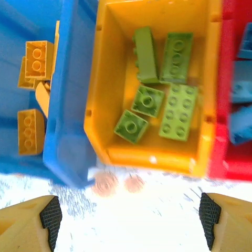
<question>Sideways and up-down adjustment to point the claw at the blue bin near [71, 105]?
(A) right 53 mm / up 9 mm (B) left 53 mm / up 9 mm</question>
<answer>(B)</answer>
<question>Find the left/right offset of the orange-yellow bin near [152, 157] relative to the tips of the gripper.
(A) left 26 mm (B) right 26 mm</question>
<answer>(B)</answer>
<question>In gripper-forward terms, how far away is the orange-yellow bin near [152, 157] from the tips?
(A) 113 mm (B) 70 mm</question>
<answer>(A)</answer>
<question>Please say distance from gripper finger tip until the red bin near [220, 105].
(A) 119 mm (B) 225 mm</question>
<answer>(A)</answer>
